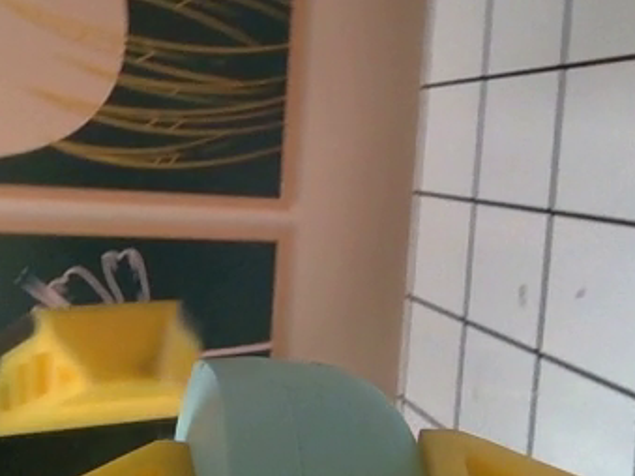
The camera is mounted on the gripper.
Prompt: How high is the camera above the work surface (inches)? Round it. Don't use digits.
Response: thirteen inches

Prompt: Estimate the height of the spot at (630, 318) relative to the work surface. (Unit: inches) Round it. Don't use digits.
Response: zero inches

